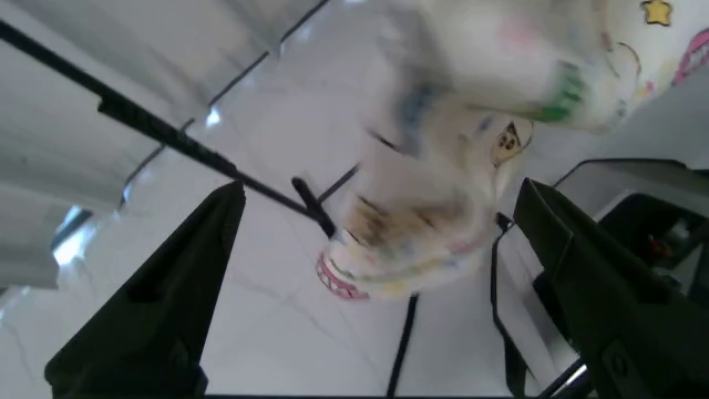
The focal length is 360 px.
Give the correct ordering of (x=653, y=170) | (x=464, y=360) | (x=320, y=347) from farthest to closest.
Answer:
(x=320, y=347), (x=464, y=360), (x=653, y=170)

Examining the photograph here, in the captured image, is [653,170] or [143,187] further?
[143,187]

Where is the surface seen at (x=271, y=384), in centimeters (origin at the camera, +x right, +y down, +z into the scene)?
(-24.3, 55.2, 107.6)

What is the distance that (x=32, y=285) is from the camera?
1.44 metres

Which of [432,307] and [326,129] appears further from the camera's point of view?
[326,129]

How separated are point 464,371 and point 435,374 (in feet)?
0.24

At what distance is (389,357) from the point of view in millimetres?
985

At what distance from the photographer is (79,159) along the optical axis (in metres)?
1.37

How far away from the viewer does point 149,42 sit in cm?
122.2

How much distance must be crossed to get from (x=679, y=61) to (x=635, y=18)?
0.168 feet

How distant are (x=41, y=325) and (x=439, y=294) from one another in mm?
1625

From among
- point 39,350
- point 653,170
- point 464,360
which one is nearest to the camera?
point 653,170

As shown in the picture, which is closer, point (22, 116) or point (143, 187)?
point (22, 116)

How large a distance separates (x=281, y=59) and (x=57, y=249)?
128.3cm

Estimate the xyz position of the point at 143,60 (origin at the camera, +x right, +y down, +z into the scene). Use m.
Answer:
(-0.732, -0.492, 1.247)

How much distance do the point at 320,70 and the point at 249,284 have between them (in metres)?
0.83

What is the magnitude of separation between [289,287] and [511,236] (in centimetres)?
70.2

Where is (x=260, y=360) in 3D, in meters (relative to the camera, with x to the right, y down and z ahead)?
(-0.284, 0.497, 1.110)

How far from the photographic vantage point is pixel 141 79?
1.29 meters

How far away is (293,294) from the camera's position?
114.0cm

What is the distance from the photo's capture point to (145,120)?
1.870 feet

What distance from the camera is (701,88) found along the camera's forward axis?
91.2 centimetres

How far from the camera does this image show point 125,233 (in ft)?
4.82
